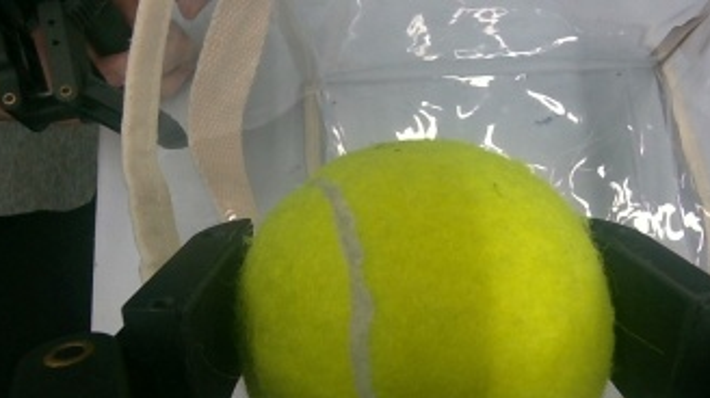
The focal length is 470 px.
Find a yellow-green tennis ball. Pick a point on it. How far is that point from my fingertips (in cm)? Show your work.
Where the fingertips would meet: pixel (417, 286), depth ~ 11.2 cm
Yellow-green tennis ball: pixel (427, 310), depth ~ 6.8 cm
Ahead = object depth - fingertip depth = 6.8 - 11.2 = -4.4 cm
Right of the fingertips ~ -0.2 cm
Down from the fingertips ~ 0.1 cm
Straight-line distance = sqrt(ahead**2 + right**2 + down**2) = sqrt((-4.4)**2 + (-0.2)**2 + 0.1**2) = 4.4 cm
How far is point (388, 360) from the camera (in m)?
0.07
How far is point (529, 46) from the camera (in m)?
0.32
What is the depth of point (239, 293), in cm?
8.6
